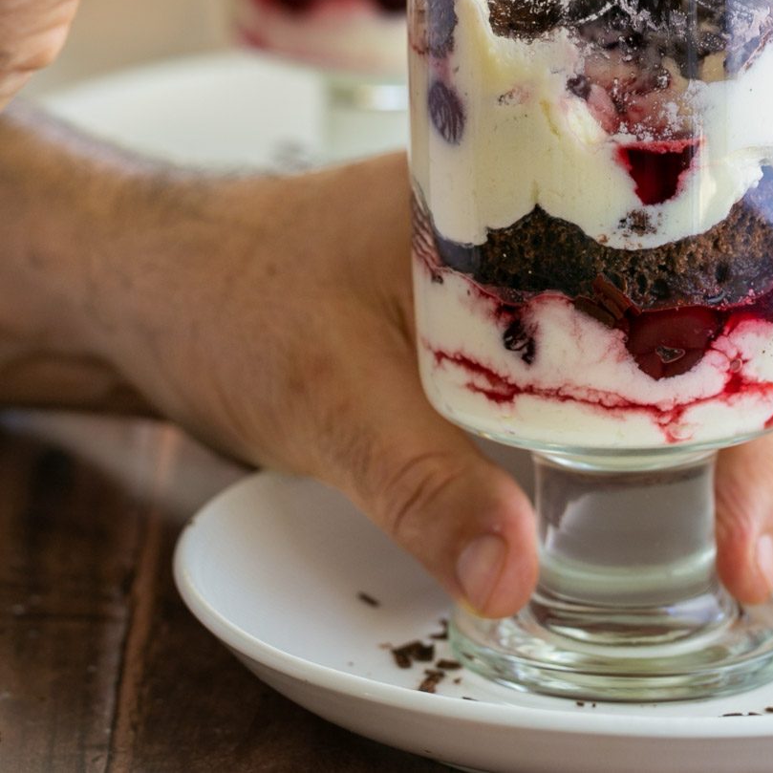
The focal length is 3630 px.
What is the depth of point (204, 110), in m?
1.058
